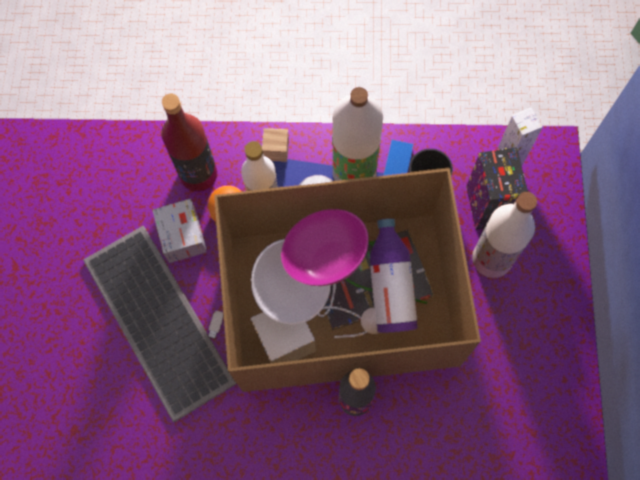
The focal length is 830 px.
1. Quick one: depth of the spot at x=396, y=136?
1.67 m
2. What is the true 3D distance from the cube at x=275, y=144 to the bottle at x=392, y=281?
0.39 m
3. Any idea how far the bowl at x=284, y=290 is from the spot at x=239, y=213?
0.16 m
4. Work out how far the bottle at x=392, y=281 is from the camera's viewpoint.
1.41 m
